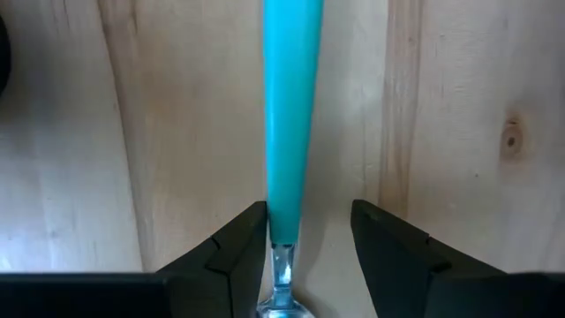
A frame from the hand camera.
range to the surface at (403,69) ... 0.097 m
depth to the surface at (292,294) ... 0.114 m
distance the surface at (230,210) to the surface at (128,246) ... 0.044 m
